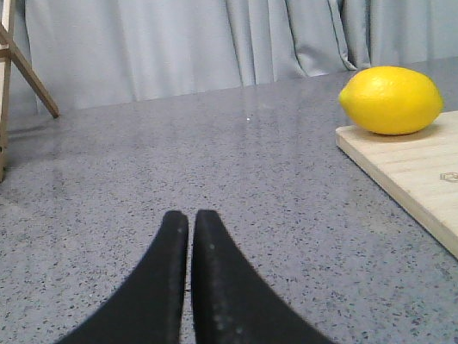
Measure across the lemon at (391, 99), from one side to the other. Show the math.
Physical size ≈ 6.2 cm
Opposite edges: (391, 66), (391, 134)
Size in pixels = 134 - 66 = 68 px
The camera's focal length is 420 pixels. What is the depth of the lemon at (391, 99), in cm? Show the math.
Depth = focal length * physical size / size in pixels = 420 * 6.2 / 68 = 38.3 cm
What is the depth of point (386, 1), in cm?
72.9
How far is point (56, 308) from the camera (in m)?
0.268
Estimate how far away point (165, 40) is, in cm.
75.7
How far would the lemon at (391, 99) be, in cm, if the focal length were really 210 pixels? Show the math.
Depth = focal length * physical size / size in pixels = 210 * 6.2 / 68 = 19.1 cm
